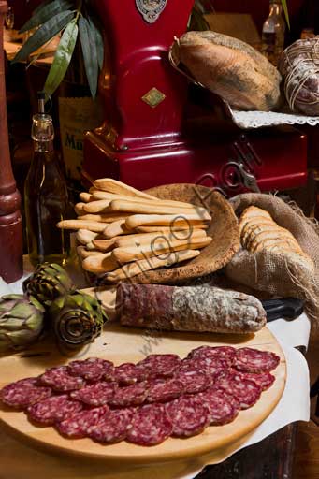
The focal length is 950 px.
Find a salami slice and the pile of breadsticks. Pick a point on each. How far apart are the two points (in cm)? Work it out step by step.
Salami slice: at (53, 410), depth: about 111.2 cm
Pile of breadsticks: at (134, 231), depth: about 135.3 cm
Difference in the image plane: about 23.0 cm
Depth difference = 135.3 - 111.2 = 24.1 cm
Total distance = sqrt(difference in the image plane^2 + depth difference^2) = sqrt(23.0^2 + 24.1^2) = 33.3 cm
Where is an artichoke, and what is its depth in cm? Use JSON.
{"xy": [77, 319], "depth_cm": 119.2}
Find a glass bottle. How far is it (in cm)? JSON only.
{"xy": [45, 195], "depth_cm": 139.0}
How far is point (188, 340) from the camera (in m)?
1.246
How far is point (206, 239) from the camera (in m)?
1.365
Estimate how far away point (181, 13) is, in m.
1.469
